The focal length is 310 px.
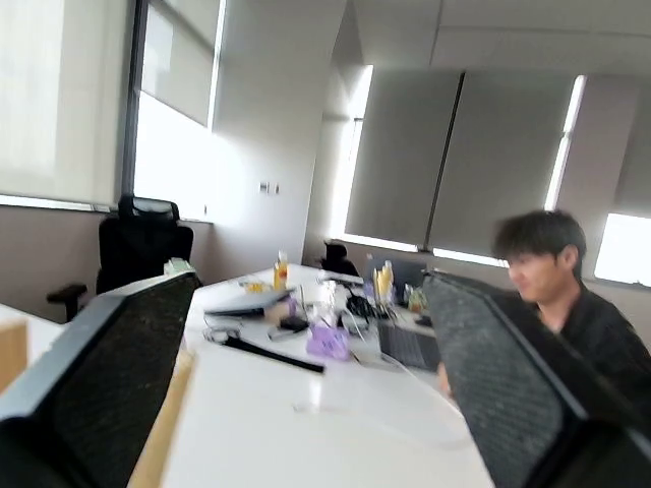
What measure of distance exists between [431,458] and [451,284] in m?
0.503

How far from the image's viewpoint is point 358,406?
1.832 feet

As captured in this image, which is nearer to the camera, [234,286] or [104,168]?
[234,286]

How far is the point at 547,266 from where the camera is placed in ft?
2.317

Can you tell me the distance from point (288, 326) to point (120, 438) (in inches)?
30.99

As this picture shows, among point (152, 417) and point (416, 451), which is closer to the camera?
point (152, 417)

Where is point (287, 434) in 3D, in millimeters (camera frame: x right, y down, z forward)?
(-48, 259, 464)

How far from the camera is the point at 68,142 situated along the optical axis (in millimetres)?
1463

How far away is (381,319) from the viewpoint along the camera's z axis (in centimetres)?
101.7

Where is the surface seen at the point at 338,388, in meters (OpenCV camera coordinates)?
(0.037, 0.248, 0.601)

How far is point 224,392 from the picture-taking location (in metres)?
0.531

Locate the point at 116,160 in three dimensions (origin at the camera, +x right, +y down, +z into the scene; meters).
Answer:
(-1.121, -0.561, 1.713)

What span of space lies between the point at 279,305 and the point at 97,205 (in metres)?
1.357

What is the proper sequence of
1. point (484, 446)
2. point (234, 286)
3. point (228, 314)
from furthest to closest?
point (234, 286) > point (228, 314) > point (484, 446)

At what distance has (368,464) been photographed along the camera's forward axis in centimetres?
43.7

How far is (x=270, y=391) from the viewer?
55.4cm

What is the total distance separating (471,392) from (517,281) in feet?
2.631

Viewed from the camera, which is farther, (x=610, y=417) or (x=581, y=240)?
(x=581, y=240)

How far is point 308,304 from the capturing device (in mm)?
1058

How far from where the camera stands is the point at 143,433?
0.069 metres

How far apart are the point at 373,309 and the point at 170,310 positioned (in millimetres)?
1006

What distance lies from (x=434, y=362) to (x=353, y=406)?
0.316 meters

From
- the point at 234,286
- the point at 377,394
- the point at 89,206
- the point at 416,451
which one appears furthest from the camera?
the point at 89,206
